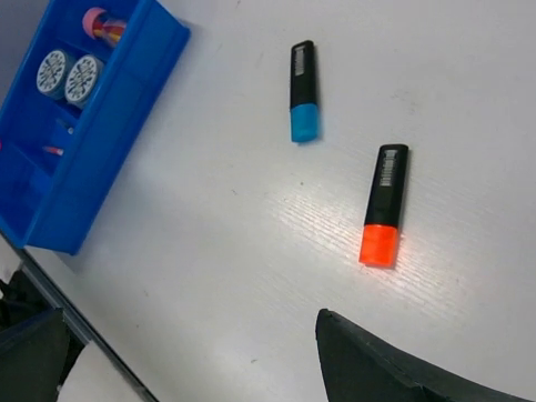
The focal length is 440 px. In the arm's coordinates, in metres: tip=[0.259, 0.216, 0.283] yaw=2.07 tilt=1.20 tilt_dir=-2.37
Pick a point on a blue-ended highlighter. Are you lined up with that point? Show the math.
Blue-ended highlighter: at (304, 82)
Where the gripper would land, going straight down: (386, 348)
Offset right in the image ≈ -0.046 m
Offset up in the image ≈ 0.255 m
Image right, in the arm's axes = (cos(yaw), sin(yaw)) = (cos(2.07), sin(2.07)) = (-0.479, 0.878)
Image up, in the arm's axes = (-sin(yaw), cos(yaw)) = (-0.878, -0.479)
Move = offset right × image right + offset up × image up = -0.046 × (-0.479, 0.878) + 0.255 × (-0.878, -0.479) = (-0.202, -0.163) m
Target = tip + move = (0.259, 0.216) + (-0.202, -0.163) = (0.057, 0.053) m
Length of the move = √((-0.202)² + (-0.163)²) = 0.260 m
Lined up (within 0.02 m)? 0.260 ≥ 0.02, so no
